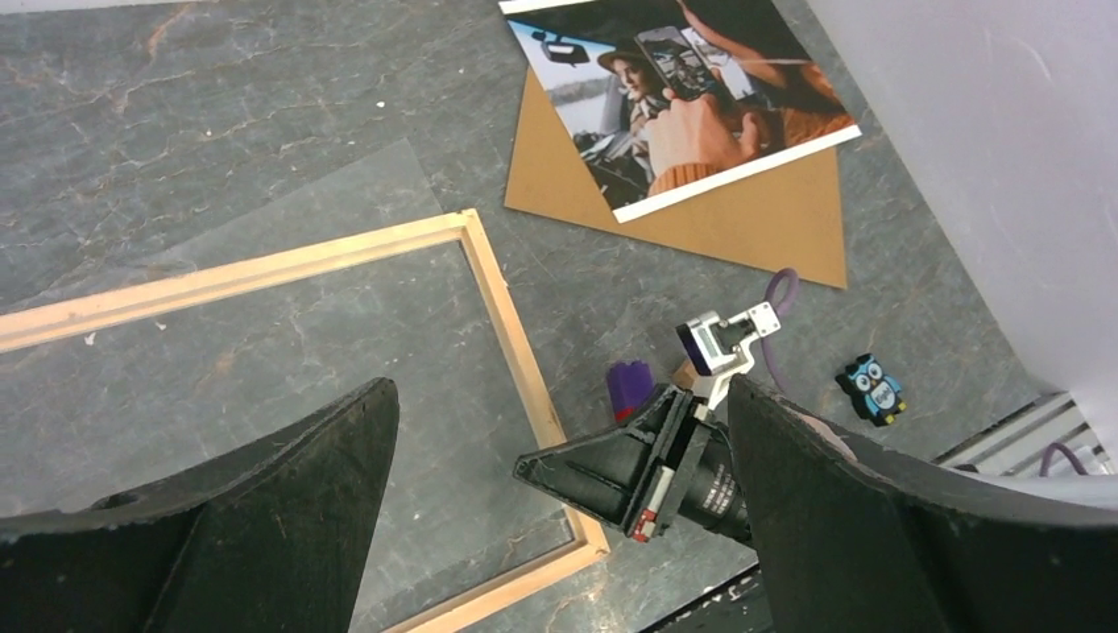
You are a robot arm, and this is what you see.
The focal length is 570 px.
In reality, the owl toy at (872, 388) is 0.070 m wide.
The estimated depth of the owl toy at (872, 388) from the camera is 0.604 m.
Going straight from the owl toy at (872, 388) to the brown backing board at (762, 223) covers 0.215 m.
